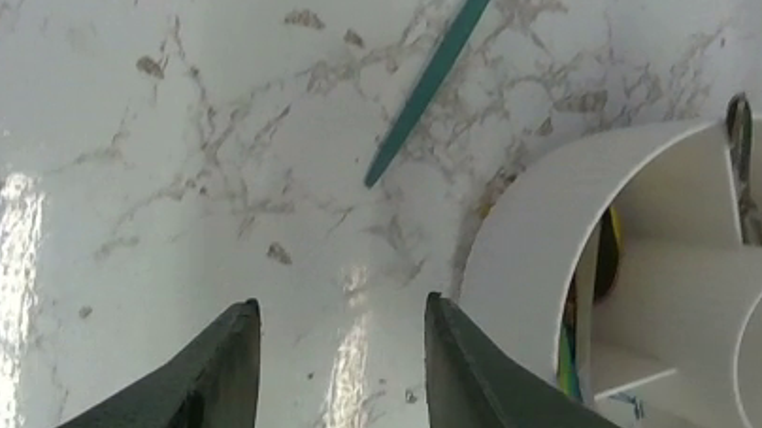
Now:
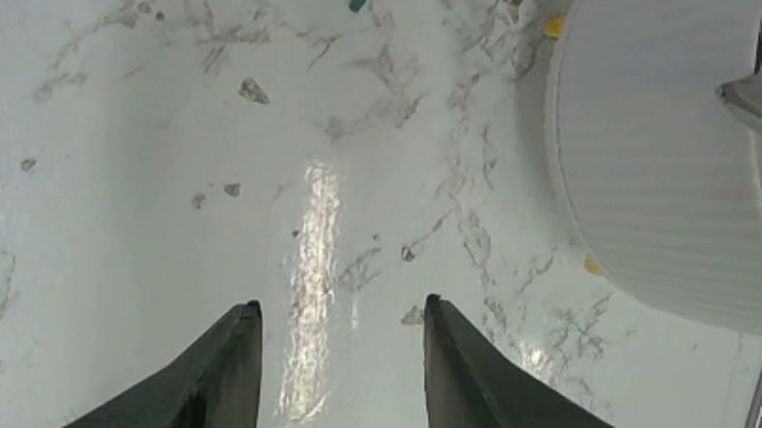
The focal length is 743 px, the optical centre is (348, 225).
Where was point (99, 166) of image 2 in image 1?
[144, 315]
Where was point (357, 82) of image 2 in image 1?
[369, 246]
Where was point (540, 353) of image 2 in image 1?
out of view
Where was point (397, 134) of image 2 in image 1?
[403, 291]
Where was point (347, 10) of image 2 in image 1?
[363, 185]
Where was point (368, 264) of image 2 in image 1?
[374, 406]
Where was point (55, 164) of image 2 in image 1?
[108, 313]
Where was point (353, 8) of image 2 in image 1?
[368, 184]
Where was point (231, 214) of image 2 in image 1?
hidden
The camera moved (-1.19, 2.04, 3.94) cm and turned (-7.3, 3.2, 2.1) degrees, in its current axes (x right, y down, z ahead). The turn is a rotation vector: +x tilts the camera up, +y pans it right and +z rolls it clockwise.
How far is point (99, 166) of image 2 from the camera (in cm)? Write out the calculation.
Same point in image 1: (144, 315)
Lens distortion: small
Without the rotation = (144, 315) rotated by (7.3, -3.2, -2.1) degrees = (102, 229)
Parallax in y = 229 - 166 = 63 px
Pixels from centre = 229 - 225 = 4 px
Depth = (focal length * move down - pixels from centre * move ahead) / parallax = (743 * 2.04 - 4 * 3.94) / 63 = (1515.72 - 15.76) / 63 = 1499.96 / 63 = 23.8 cm
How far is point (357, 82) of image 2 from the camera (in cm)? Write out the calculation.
Same point in image 1: (369, 246)
Lens distortion: small
Without the rotation = (369, 246) rotated by (7.3, -3.2, -2.1) degrees = (326, 151)
Parallax in y = 151 - 82 = 69 px
Pixels from centre = 151 - 225 = -74 px
Depth = (focal length * move down - pixels from centre * move ahead) / parallax = (743 * 2.04 - (-74) * 3.94) / 69 = (1515.72 - (-291.56)) / 69 = 1807.28 / 69 = 26.2 cm
